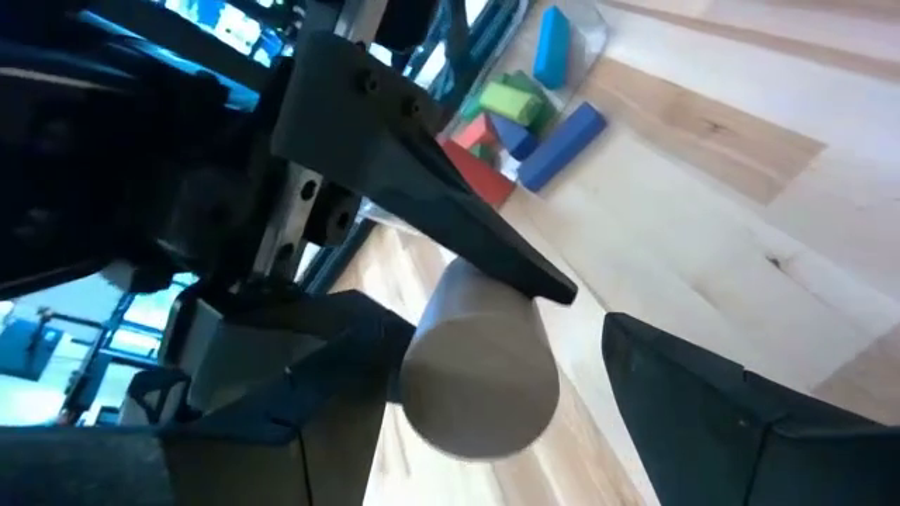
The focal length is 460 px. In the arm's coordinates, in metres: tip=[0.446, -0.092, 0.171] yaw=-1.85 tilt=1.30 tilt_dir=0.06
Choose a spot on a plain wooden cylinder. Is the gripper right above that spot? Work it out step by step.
Plain wooden cylinder: at (480, 377)
Where the gripper would land: (496, 337)
Offset right in the image ≈ 0.010 m (measured parallel to the ground, though from here the point appears left of the landing spot)
Offset up in the image ≈ -0.021 m
Image right, in the arm's axes = (cos(yaw), sin(yaw)) = (cos(-1.85), sin(-1.85)) = (-0.276, -0.961)
Image up, in the arm's axes = (-sin(yaw), cos(yaw)) = (0.961, -0.276)
Move = offset right * image right + offset up * image up = 0.010 * (-0.276, -0.961) + (-0.021) * (0.961, -0.276) = (-0.023, -0.004) m
Target = tip + move = (0.446, -0.092) + (-0.023, -0.004) = (0.423, -0.096) m
Distance to move = sqrt((-0.023)^2 + (-0.004)^2) = 0.023 m
Lined up (within 0.02 m)? 0.023 >= 0.02, so no
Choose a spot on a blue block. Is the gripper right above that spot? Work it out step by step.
Blue block: at (582, 125)
Where the gripper would land: (496, 337)
Offset right in the image ≈ -0.005 m (measured parallel to the ground, though from here the point appears right of the landing spot)
Offset up in the image ≈ 0.241 m
Image right, in the arm's axes = (cos(yaw), sin(yaw)) = (cos(-1.85), sin(-1.85)) = (-0.276, -0.961)
Image up, in the arm's axes = (-sin(yaw), cos(yaw)) = (0.961, -0.276)
Move = offset right * image right + offset up * image up = -0.005 * (-0.276, -0.961) + 0.241 * (0.961, -0.276) = (0.233, -0.062) m
Target = tip + move = (0.446, -0.092) + (0.233, -0.062) = (0.679, -0.154) m
Distance to move = sqrt(0.233^2 + (-0.062)^2) = 0.241 m
Lined up (within 0.02 m)? 0.241 >= 0.02, so no
